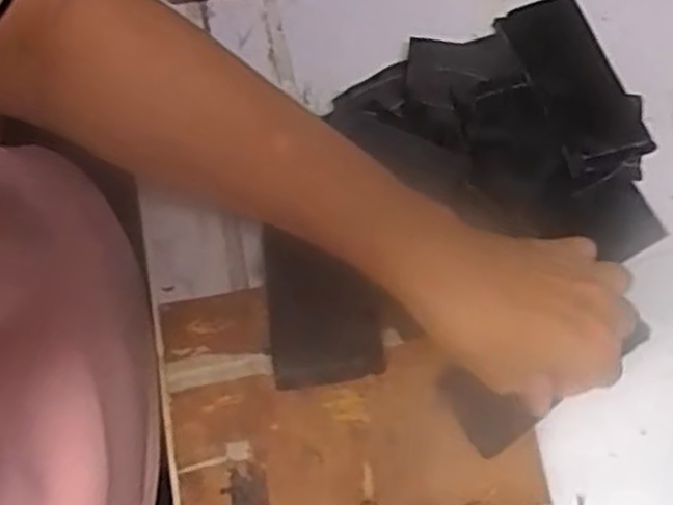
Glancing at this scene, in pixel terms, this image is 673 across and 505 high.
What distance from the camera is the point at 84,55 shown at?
316 millimetres

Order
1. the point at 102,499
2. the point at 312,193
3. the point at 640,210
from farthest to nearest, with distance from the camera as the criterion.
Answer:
the point at 640,210
the point at 102,499
the point at 312,193

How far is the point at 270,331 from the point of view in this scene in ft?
1.329

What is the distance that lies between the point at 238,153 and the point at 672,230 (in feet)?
0.817

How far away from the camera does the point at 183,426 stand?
1.305 feet

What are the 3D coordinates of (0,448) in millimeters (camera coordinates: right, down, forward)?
(-134, 79, 326)

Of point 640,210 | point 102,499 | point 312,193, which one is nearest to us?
point 312,193

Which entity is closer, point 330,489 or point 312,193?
point 312,193

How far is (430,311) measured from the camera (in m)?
0.317

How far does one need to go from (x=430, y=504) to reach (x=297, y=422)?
0.077m

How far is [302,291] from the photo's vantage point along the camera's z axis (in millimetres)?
411

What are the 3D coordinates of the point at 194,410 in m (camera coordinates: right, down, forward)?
(-0.071, 0.080, 0.399)

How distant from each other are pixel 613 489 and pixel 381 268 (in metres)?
0.180

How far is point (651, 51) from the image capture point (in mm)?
451

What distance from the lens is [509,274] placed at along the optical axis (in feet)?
1.052

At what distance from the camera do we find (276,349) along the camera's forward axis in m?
0.400

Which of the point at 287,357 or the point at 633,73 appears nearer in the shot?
the point at 287,357

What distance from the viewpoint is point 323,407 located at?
1.296 feet

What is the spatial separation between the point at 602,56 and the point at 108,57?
0.280m

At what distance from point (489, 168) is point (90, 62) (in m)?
0.207

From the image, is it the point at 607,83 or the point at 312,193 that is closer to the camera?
the point at 312,193

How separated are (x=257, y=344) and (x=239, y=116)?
0.132 m

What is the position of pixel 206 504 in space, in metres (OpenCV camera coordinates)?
(-0.063, 0.122, 0.386)
